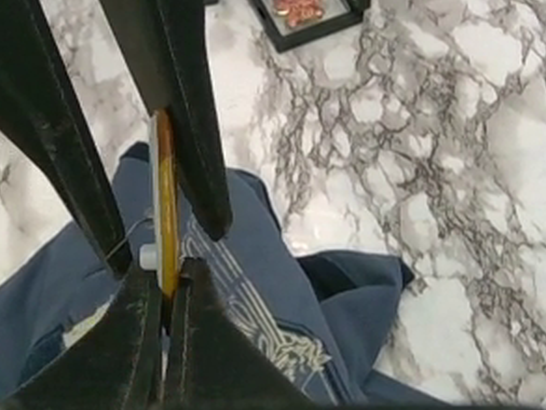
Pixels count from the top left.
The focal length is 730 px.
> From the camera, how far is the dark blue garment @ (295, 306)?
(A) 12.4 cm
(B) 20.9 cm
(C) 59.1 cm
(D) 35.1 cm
(D)
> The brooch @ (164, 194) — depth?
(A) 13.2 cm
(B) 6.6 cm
(A)
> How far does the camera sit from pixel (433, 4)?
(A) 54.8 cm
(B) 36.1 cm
(A)
